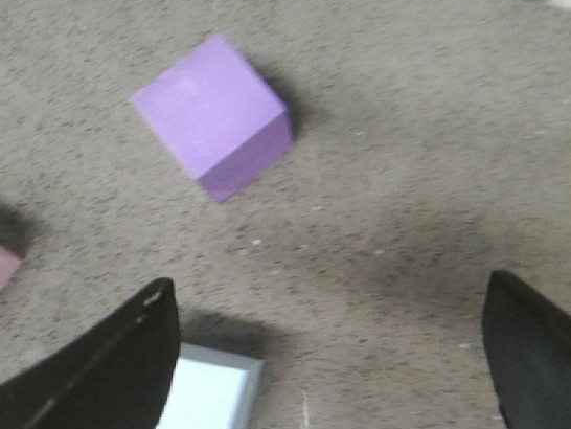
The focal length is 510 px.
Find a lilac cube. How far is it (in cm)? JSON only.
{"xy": [212, 111], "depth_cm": 27.0}
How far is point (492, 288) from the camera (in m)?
0.110
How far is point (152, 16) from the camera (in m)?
0.352
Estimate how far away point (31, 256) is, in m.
0.309
